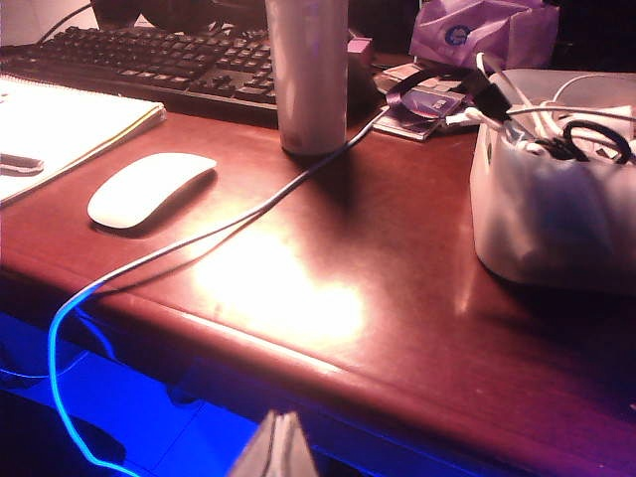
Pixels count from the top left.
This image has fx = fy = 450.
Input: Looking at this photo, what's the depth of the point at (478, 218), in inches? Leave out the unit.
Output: 12
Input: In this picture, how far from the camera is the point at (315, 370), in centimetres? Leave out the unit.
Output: 24
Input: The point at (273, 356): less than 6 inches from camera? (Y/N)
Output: N.
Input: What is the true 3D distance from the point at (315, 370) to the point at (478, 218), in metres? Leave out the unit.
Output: 0.15
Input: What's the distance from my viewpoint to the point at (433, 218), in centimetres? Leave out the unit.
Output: 34
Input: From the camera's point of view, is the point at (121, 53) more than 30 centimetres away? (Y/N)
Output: Y.
